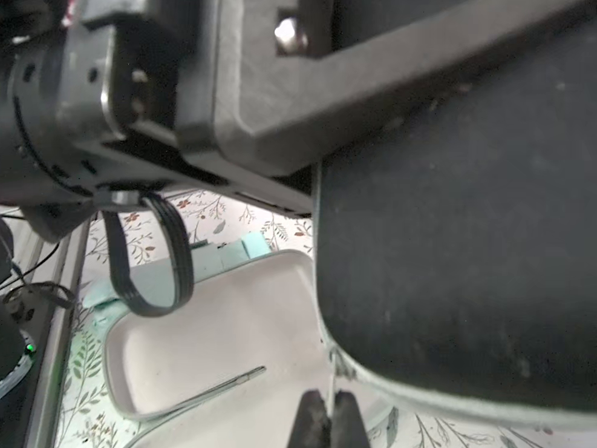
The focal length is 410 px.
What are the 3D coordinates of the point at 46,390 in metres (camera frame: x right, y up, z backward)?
(-0.192, -0.117, -0.338)

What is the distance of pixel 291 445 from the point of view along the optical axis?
8.0 cm

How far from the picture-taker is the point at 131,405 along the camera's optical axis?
31.2 cm

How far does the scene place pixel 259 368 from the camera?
31.7 centimetres

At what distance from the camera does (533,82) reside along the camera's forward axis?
6.5cm

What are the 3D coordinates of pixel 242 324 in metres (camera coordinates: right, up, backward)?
(-0.045, -0.076, -0.351)

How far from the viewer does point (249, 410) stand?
297 mm

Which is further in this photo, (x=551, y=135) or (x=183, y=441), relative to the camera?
(x=183, y=441)

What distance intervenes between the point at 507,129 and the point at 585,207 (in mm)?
16

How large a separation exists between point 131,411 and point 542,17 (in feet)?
1.078

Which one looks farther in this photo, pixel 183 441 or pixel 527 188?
pixel 183 441

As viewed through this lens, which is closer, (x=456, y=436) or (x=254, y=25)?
(x=254, y=25)

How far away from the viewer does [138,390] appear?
0.321 metres

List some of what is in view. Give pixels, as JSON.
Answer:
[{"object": "black zippered umbrella sleeve", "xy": [536, 240]}, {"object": "mint-edged sleeve", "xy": [204, 328]}]

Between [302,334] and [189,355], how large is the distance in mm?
90

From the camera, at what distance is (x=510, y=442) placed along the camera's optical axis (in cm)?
26.2

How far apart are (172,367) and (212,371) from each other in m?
0.033

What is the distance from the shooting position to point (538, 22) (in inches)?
2.51
